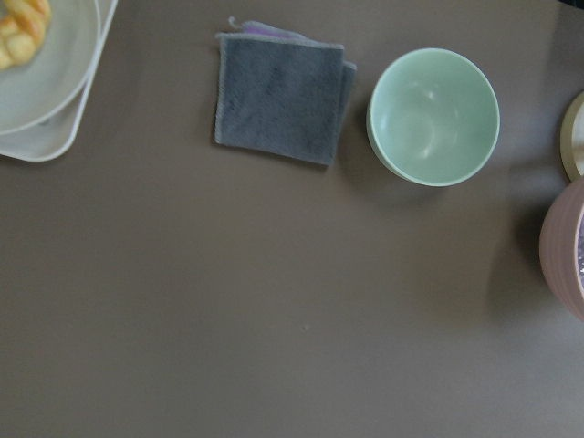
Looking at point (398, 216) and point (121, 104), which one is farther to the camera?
point (398, 216)

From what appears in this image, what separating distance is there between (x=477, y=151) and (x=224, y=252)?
27.2 centimetres

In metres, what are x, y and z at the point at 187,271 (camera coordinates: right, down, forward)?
(-0.103, 0.053, 0.412)

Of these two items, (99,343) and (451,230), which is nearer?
(99,343)

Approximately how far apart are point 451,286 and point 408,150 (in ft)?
0.511

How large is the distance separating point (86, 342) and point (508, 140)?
49.2 centimetres

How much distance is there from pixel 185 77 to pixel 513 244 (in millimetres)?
398

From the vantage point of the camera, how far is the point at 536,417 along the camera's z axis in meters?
0.476

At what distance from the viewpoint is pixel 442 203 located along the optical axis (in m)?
0.463

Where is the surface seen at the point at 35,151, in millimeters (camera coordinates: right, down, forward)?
(-238, -62, 389)

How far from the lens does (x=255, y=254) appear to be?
424 millimetres

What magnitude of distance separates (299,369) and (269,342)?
42 millimetres

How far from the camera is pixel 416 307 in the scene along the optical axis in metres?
0.454

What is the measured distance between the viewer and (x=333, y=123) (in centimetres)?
43.5

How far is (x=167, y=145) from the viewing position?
1.353ft

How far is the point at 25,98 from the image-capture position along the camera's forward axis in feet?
1.262

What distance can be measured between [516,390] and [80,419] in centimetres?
45.5

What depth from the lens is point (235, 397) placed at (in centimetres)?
41.6

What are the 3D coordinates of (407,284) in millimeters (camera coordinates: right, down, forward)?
(123, 71, 453)

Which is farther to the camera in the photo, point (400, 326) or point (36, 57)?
point (400, 326)

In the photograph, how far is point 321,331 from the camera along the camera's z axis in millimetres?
434
